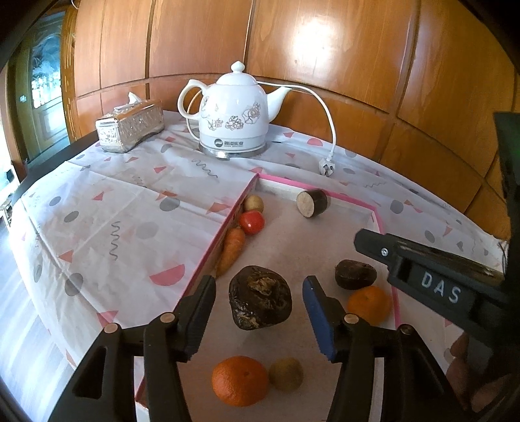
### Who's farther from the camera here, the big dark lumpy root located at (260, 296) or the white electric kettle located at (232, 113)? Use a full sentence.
Of the big dark lumpy root located at (260, 296) and the white electric kettle located at (232, 113), the camera is farther from the white electric kettle.

